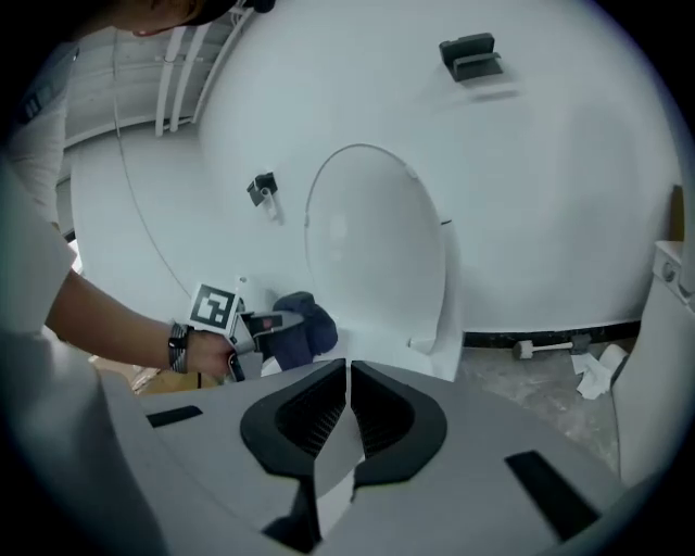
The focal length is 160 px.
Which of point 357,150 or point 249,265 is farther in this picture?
point 249,265

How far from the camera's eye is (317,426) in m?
0.074

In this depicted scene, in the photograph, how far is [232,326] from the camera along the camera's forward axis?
0.621 feet

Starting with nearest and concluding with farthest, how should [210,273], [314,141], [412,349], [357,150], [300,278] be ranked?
[412,349], [357,150], [314,141], [300,278], [210,273]

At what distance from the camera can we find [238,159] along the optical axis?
0.893 metres

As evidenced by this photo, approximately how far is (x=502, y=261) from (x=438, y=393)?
603 millimetres

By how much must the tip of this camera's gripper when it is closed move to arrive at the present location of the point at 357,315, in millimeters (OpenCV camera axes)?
(26, 38, 303)

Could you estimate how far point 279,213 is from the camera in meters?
0.901

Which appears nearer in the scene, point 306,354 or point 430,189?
point 306,354

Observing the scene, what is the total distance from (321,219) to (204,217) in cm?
170.4

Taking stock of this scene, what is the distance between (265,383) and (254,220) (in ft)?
4.252

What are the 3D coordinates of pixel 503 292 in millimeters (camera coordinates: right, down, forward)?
(549, 47, 463)

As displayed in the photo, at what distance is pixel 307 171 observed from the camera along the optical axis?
2.218 feet

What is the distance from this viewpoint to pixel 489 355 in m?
0.529

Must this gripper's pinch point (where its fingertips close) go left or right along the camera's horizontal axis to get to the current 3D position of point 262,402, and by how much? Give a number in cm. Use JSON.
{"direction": "left", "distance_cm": 3.1}

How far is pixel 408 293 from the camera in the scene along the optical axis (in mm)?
311

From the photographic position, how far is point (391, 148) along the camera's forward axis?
466 millimetres

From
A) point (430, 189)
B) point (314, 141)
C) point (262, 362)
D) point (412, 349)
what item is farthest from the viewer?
point (314, 141)

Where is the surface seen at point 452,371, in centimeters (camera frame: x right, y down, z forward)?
(17.5, 15.9, 23.3)

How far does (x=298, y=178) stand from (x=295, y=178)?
0.017m

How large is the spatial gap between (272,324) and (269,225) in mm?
965

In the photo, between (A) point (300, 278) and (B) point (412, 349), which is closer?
(B) point (412, 349)

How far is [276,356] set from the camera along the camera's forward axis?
0.818ft

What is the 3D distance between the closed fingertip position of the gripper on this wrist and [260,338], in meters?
0.183

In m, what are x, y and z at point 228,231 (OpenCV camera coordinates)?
(-1.247, -0.489, 1.426)

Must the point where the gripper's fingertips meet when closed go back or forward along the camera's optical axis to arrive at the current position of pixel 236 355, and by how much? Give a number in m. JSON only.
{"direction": "forward", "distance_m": 0.085}
